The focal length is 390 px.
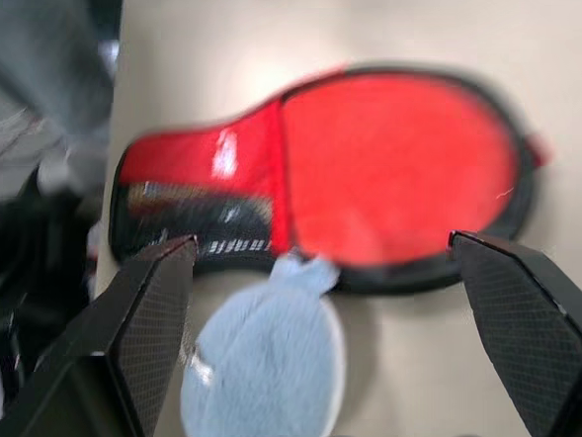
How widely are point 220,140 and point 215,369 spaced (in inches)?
5.60

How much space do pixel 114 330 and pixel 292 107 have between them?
20.7cm

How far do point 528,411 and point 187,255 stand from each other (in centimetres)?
8.0

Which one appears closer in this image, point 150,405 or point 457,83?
point 150,405

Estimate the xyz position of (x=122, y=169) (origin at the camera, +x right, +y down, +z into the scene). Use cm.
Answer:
(-11.5, -3.3, 26.0)

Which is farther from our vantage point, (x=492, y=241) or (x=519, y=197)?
(x=519, y=197)

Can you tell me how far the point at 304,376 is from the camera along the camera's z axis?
15.8cm

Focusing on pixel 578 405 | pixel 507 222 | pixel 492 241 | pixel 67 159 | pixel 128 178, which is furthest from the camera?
pixel 67 159

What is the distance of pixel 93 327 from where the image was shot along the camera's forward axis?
0.062 meters

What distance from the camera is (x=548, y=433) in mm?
68

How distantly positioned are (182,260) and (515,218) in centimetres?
15.9

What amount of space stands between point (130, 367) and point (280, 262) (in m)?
0.137

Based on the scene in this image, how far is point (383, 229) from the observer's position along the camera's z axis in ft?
0.645

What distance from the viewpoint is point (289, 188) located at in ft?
0.728

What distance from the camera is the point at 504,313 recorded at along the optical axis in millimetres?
82

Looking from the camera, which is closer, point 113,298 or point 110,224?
point 113,298

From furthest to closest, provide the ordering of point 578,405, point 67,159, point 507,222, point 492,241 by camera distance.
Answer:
point 67,159 → point 507,222 → point 492,241 → point 578,405

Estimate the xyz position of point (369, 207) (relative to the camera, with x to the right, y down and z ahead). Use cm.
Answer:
(4.1, -0.6, 20.5)

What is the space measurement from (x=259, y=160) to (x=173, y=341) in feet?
0.537

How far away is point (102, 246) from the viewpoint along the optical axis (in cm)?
25.1

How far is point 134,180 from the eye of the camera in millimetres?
253

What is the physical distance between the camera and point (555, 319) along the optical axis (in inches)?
2.58

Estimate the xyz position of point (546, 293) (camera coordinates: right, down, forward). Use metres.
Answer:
(0.045, 0.013, 0.069)
